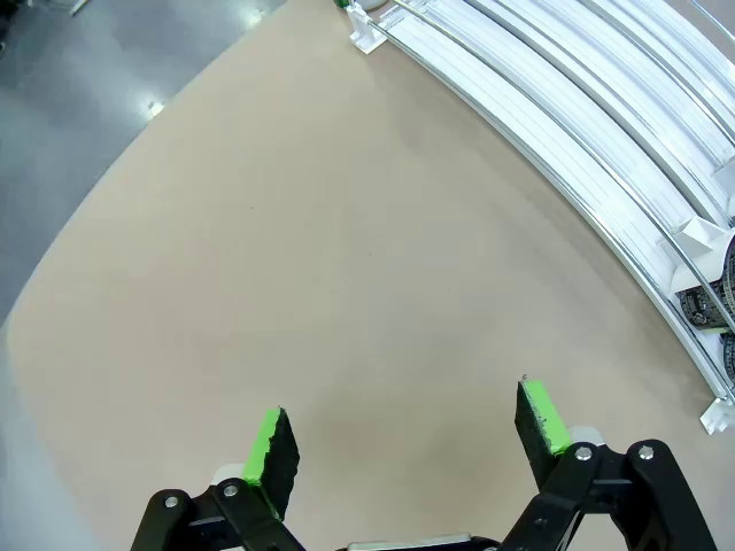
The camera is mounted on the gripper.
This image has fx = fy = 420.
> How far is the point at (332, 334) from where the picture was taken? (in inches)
10.1 in
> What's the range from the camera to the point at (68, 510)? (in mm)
292 mm
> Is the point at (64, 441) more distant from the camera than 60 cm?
No
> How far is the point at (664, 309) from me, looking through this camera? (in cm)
20.9 cm
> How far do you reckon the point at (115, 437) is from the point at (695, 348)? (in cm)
43.2 cm
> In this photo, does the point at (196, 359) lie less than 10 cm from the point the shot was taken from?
No
